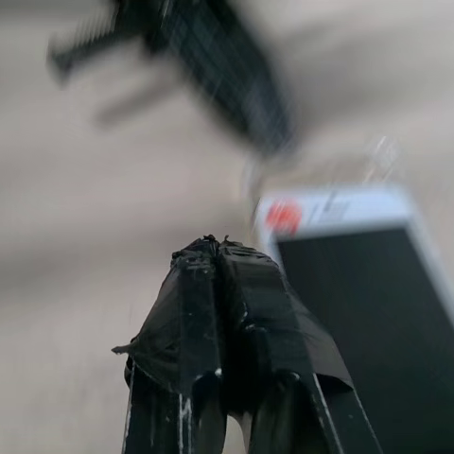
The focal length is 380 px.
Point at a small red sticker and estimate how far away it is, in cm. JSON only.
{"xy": [285, 215], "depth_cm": 14.7}
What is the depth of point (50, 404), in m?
0.125
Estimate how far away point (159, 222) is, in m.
0.152
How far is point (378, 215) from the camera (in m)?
0.144
